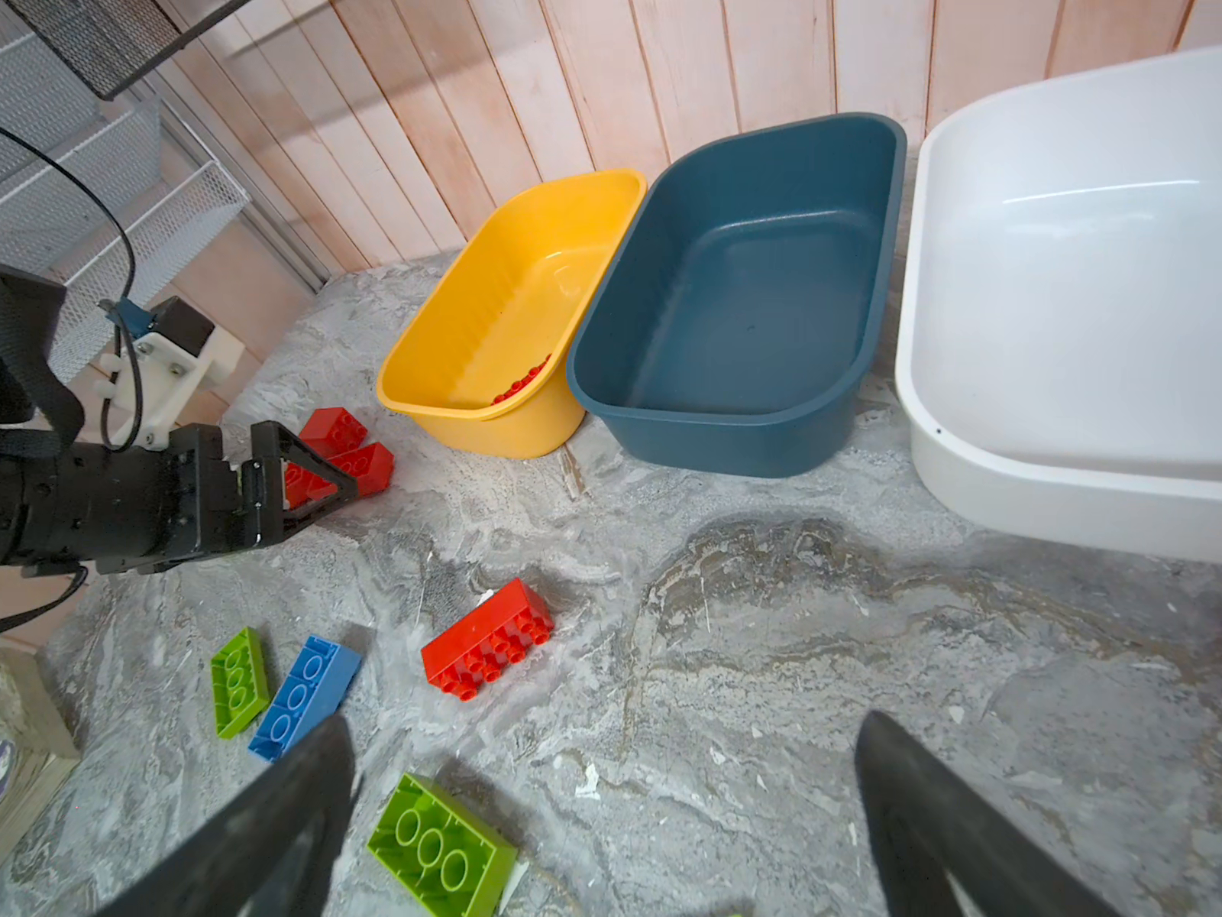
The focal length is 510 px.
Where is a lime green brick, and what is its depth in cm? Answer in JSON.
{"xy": [237, 670], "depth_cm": 36.3}
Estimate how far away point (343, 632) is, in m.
0.36
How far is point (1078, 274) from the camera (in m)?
0.28
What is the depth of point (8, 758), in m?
0.37
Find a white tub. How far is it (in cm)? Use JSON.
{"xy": [1134, 338], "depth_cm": 25.5}
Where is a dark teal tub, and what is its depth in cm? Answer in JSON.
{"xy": [726, 338], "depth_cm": 36.2}
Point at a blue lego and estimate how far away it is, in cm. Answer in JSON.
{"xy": [314, 689], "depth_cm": 32.0}
